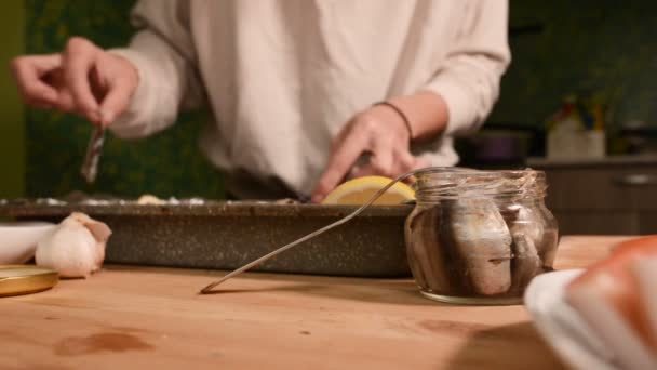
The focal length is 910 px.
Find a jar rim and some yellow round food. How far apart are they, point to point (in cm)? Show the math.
Jar rim: pixel (478, 183), depth ~ 48.5 cm
Yellow round food: pixel (367, 190), depth ~ 59.5 cm
Offset in the image plane ~ 5.4 cm
Depth offset = 59.5 - 48.5 = 11.0 cm
Total distance = sqrt(offset in the image plane**2 + depth offset**2) = sqrt(5.4**2 + 11.0**2) = 12.3 cm
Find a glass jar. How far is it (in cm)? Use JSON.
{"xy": [479, 234], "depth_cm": 46.9}
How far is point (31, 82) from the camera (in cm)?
78.6
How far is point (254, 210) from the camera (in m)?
0.582
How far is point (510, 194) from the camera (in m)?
0.487
